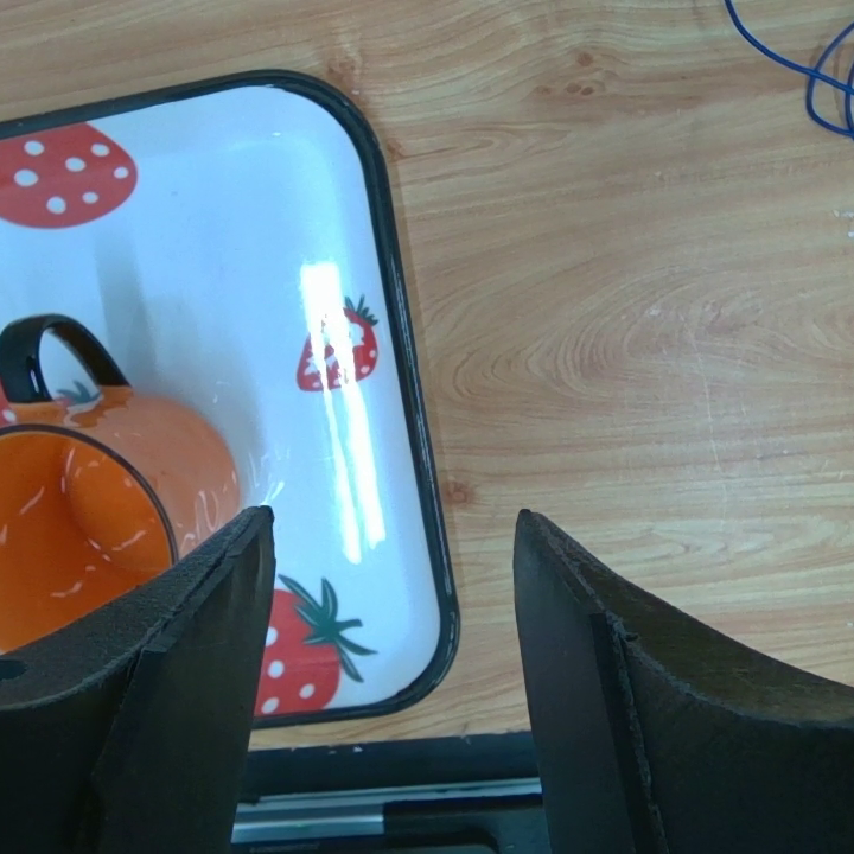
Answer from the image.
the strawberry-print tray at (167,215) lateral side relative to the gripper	Left.
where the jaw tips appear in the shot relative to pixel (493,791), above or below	Above.
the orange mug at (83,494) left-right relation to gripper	Left.
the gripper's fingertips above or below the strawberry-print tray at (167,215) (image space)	Below.
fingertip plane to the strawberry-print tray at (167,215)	0.18 m.
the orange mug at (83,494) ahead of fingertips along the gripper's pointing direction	0.11 m.
